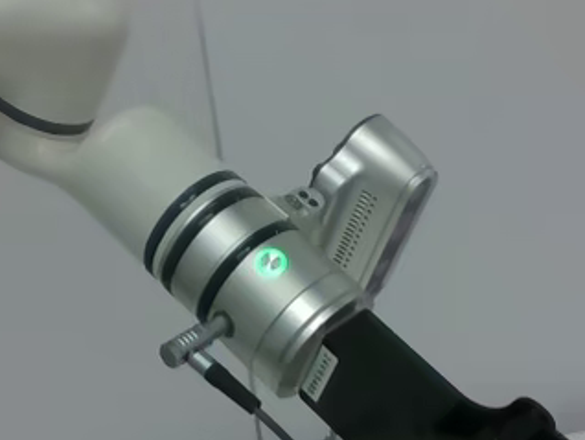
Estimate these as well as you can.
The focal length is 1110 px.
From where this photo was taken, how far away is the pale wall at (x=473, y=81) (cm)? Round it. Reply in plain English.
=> I'd estimate 97 cm.
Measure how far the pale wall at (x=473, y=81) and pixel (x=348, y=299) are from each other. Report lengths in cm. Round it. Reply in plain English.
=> Around 52 cm.
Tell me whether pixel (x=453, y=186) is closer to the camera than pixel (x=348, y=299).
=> Nope.
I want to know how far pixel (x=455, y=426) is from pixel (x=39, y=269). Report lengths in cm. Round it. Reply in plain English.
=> About 47 cm.
